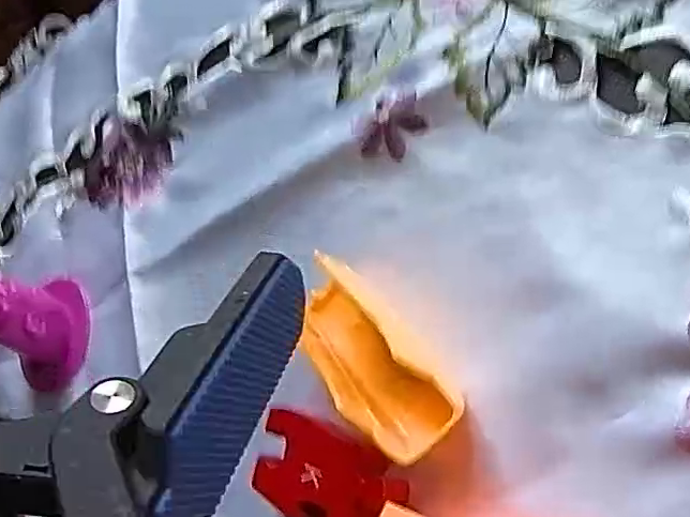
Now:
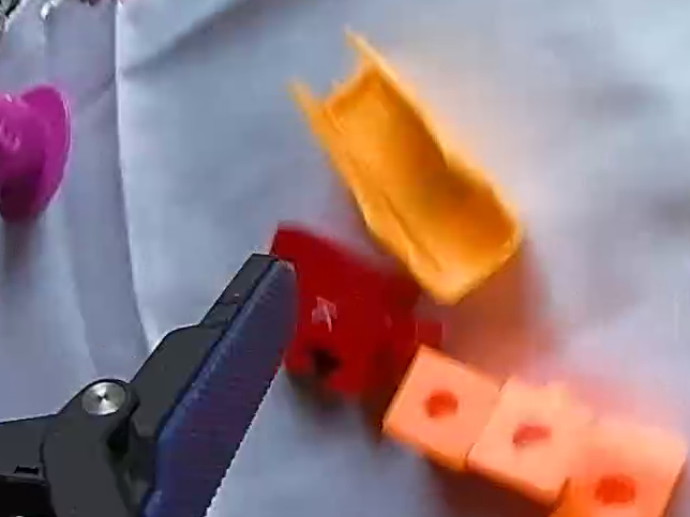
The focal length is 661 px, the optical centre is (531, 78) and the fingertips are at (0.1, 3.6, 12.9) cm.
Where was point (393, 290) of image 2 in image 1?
[364, 457]
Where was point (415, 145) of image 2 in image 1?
[374, 345]
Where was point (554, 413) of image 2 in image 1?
out of view
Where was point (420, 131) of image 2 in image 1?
[377, 335]
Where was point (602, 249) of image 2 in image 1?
[530, 420]
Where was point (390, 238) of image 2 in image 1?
[358, 416]
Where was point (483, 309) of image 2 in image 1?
[438, 477]
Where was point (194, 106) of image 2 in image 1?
[198, 304]
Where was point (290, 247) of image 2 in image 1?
[282, 421]
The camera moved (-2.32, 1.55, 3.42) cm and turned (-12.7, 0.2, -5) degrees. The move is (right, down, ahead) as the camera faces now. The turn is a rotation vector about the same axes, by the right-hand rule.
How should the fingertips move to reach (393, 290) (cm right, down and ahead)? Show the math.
Same point in image 1: (364, 457)
Lens distortion: too large to triangulate
Depth by eye ≈ 14.1 cm
Right of the camera ≈ -3.1 cm
Down from the camera ≈ 4.8 cm
Offset = (right, down, depth) - fingertips = (-3.1, 4.8, 14.1) - (0.1, 3.6, 12.9) = (-3.2, 1.2, 1.2) cm
Would closing now pinch that exact spot? maybe
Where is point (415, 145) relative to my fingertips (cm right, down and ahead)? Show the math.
Same point in image 1: (374, 345)
Lens distortion: too large to triangulate
Depth by eye ≈ 15.4 cm
Right of the camera = (x - centre x) * depth / focal length = (415 - 531) * 15.4 / 661 = -2.7 cm
Down from the camera = (y - centre y) * depth / focal length = (145 - 78) * 15.4 / 661 = 1.6 cm
Offset = (right, down, depth) - fingertips = (-2.7, 1.6, 15.4) - (0.1, 3.6, 12.9) = (-2.8, -2.0, 2.5) cm
Would closing now pinch that exact spot? no
